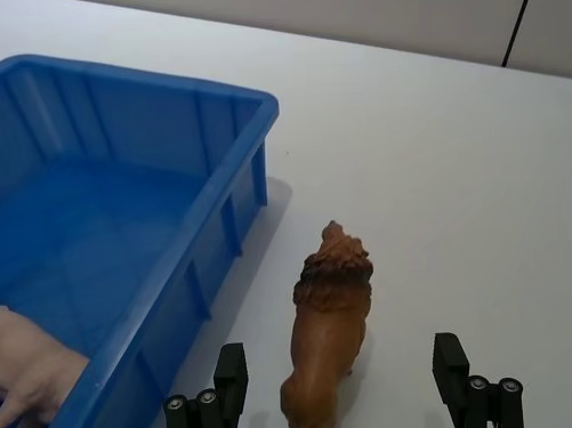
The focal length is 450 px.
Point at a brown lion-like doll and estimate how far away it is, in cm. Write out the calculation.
Location: (325, 325)
Opposite edges: (293, 332), (363, 341)
Apparent size = √((363 - 293)² + (341 - 332)²) = 71 px
Real size ≈ 3.0 cm
Depth = focal length · real size / apparent size = 450 · 3.0 / 71 = 19.0 cm
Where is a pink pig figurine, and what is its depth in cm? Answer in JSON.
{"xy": [15, 378], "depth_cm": 17.7}
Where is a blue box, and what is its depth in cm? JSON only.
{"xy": [133, 75], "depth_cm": 27.5}
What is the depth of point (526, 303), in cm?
26.1
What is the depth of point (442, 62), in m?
0.454
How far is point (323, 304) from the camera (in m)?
0.185
